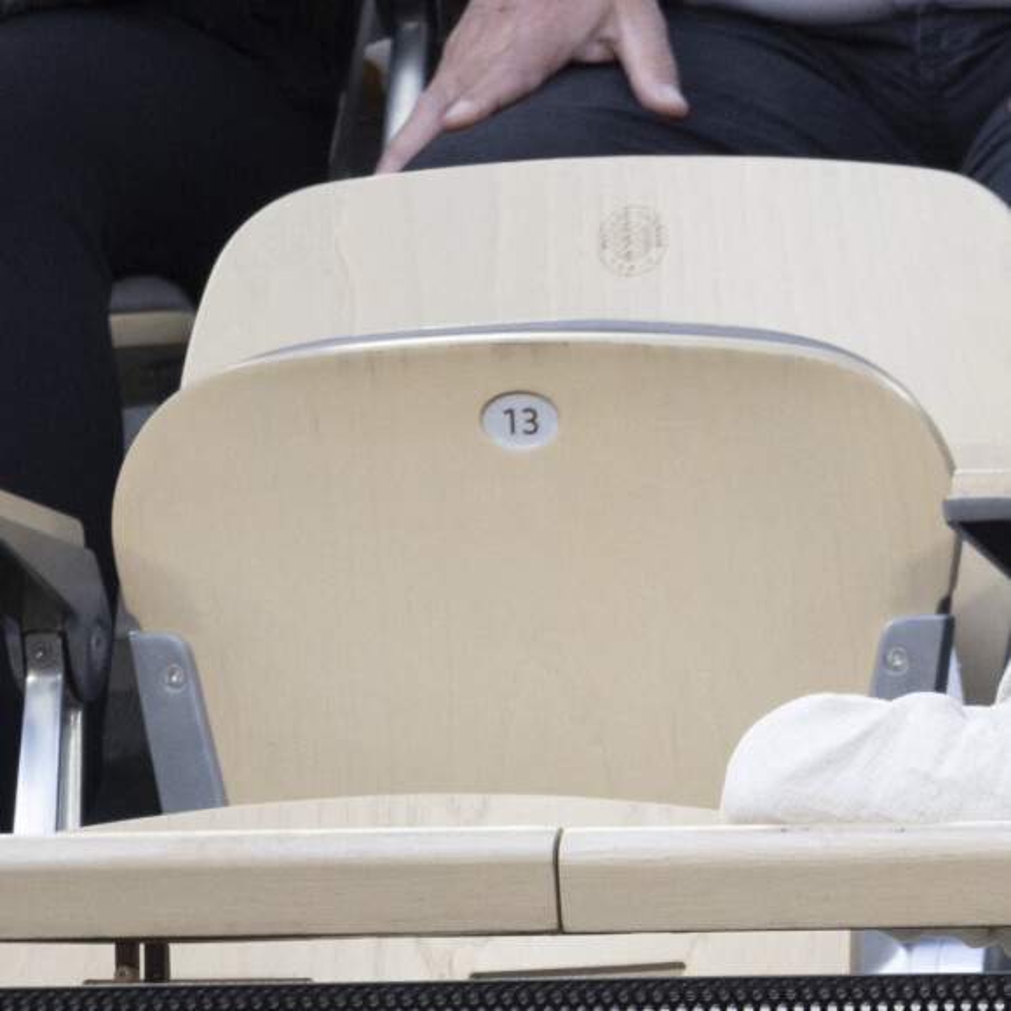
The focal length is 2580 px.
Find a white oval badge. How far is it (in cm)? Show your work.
Location: (520, 420)
Edge pixels: (481, 419), (556, 422)
Span in pixels = √((556 - 481)² + (422 - 419)²) = 75 px
Real span ≈ 4.0 cm
Depth = focal length × real span / span in pixels = 2580 × 4.0 / 75 = 137.6 cm
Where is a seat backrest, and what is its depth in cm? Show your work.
Location: (527, 553)
Edge pixels: (122, 581), (938, 525)
Span in pixels = √((938 - 122)² + (581 - 525)²) = 818 px
Real span ≈ 44.7 cm
Depth = focal length × real span / span in pixels = 2580 × 44.7 / 818 = 141.0 cm
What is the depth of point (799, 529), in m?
1.390
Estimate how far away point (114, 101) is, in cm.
199.5
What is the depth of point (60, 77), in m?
1.975
